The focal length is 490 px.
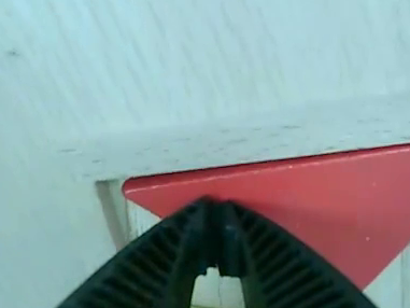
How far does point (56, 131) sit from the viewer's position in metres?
0.12

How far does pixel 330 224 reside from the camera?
0.12 meters

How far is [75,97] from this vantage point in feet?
0.40

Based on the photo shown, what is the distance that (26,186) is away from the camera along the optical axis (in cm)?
13.2

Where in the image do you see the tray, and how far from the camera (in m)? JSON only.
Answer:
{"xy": [319, 127], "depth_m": 0.117}

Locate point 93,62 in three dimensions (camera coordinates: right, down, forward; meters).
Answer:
(-0.026, -0.022, 0.118)

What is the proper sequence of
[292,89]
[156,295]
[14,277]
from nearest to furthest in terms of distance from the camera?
[156,295] → [292,89] → [14,277]

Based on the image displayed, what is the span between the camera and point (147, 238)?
0.11 m

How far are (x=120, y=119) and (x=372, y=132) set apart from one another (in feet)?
0.20

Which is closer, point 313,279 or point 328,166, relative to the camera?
point 313,279

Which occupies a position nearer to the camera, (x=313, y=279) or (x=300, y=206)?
(x=313, y=279)

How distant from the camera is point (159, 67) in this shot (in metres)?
0.12

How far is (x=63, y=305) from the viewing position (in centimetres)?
9.3

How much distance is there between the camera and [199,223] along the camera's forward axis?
0.12 m

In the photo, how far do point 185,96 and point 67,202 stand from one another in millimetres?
43

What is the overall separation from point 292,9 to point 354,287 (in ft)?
0.20

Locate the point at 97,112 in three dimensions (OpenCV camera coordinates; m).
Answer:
(-0.026, -0.010, 0.122)

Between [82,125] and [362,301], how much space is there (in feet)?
0.25
